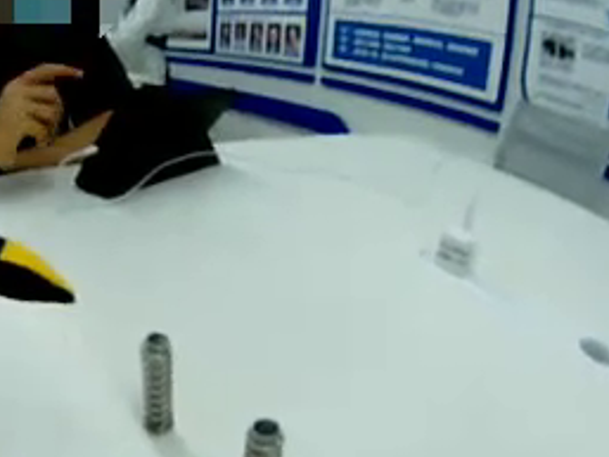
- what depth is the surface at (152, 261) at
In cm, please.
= 42.2
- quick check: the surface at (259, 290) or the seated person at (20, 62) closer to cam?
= surface at (259, 290)
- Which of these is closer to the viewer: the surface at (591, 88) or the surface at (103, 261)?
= surface at (103, 261)
